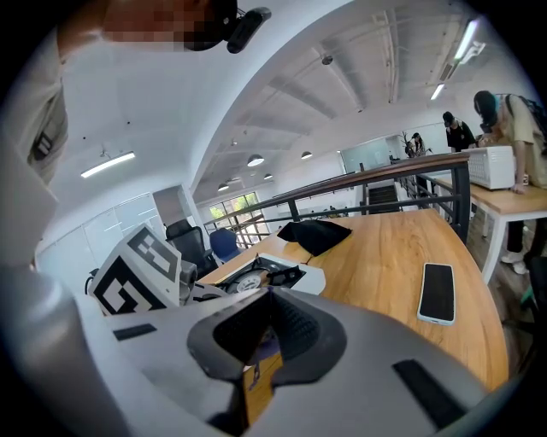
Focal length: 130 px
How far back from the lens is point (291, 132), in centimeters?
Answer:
432.6 cm.
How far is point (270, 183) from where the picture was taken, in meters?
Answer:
6.839 m.
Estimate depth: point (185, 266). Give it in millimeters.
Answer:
125 mm.
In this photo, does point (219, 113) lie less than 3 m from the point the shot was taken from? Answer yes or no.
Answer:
Yes.
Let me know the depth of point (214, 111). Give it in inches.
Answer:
51.0 in.
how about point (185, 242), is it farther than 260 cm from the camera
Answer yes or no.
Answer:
No.
